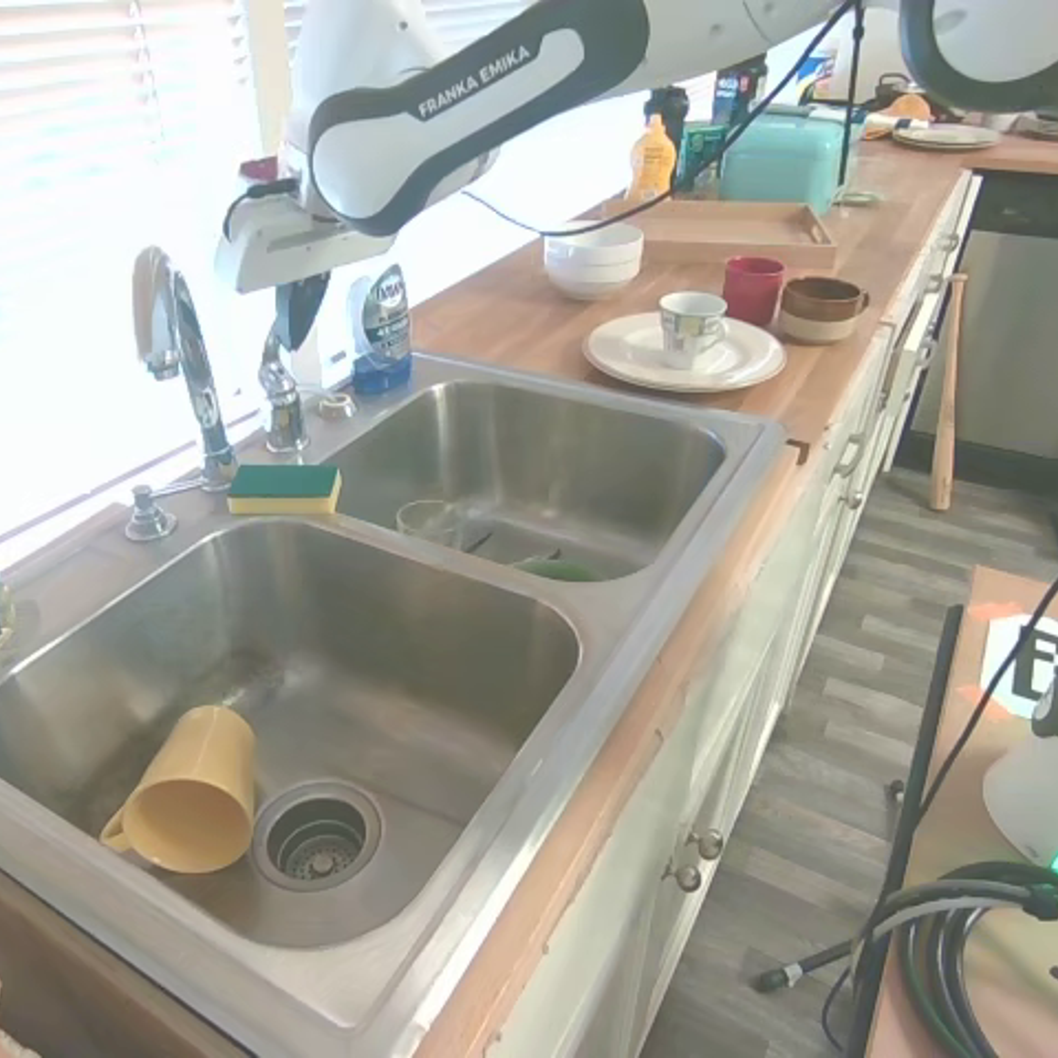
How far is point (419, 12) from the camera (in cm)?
65.4
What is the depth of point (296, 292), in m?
0.83
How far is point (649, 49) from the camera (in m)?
0.52
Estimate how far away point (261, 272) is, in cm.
76.5
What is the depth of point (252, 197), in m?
0.71
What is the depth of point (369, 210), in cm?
61.6
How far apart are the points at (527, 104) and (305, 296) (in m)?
0.35
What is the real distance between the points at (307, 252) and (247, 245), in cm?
7.3
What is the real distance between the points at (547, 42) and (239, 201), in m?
0.30
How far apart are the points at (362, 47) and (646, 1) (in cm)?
23.3
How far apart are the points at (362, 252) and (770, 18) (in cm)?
43.2
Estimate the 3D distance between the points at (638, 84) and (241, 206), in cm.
33.4
